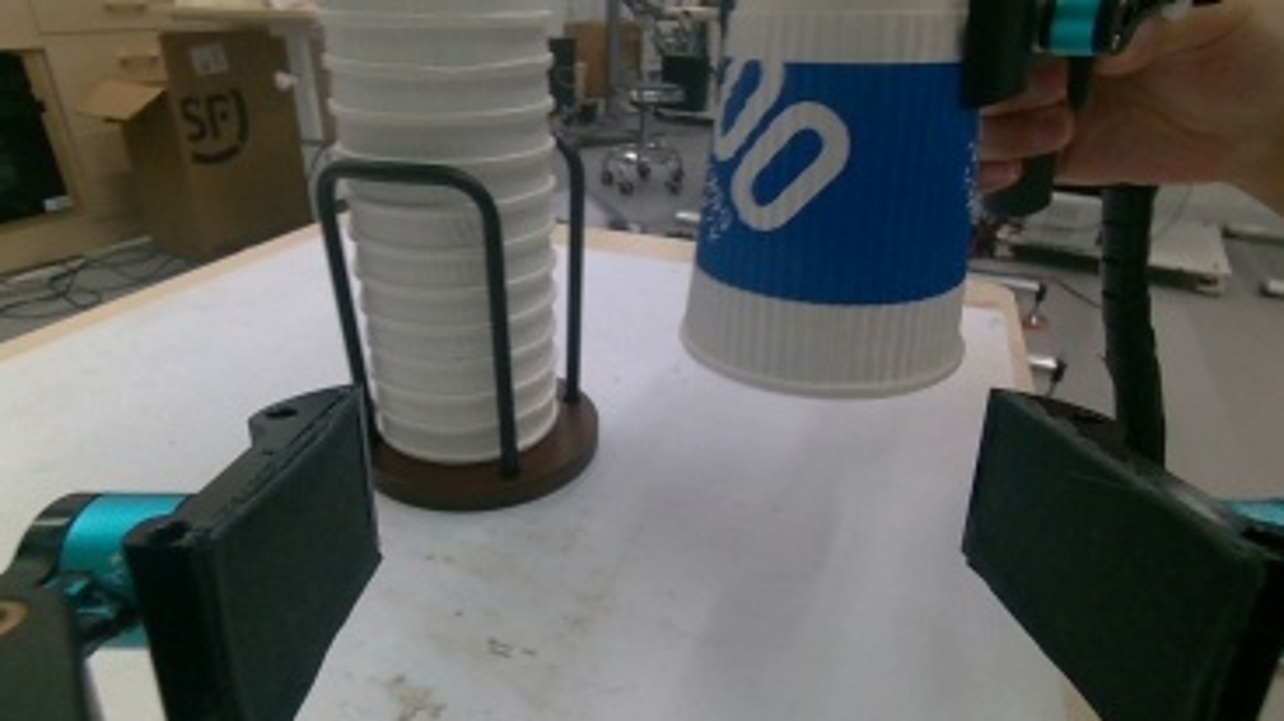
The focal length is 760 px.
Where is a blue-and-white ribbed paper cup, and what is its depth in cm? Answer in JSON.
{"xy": [834, 215], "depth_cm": 17.2}
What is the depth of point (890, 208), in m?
0.170
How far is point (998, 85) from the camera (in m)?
0.163
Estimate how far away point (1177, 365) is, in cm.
190.2
